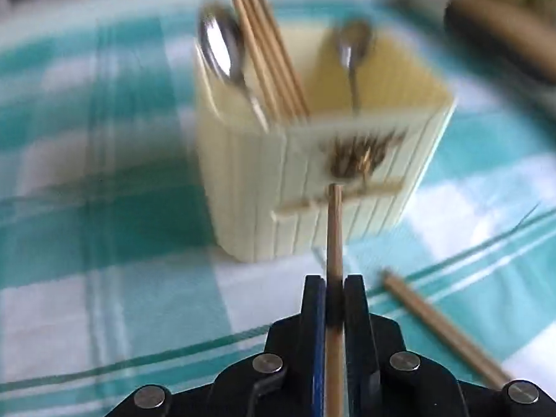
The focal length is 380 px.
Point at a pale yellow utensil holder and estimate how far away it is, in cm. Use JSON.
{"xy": [265, 183], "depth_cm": 22.3}
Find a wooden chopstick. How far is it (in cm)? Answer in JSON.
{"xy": [489, 370], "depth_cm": 24.5}
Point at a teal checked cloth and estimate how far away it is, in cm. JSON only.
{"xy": [59, 276], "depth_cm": 23.3}
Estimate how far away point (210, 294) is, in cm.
25.7
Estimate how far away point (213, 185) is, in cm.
24.2
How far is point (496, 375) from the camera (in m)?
0.243
